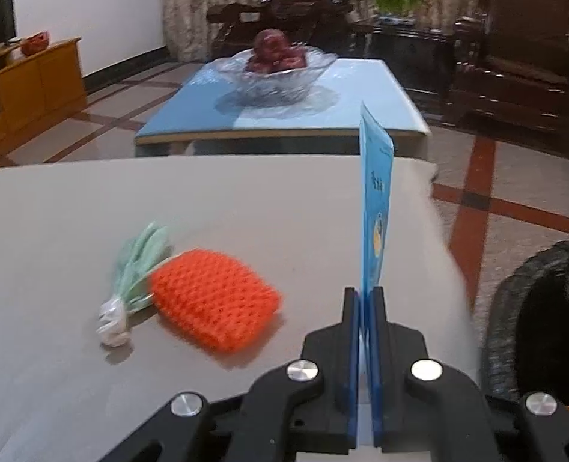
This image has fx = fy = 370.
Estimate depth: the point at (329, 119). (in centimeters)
67.4 centimeters.
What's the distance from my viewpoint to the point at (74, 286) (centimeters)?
36.8 centimeters.
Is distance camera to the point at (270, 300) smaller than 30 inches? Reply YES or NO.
YES.
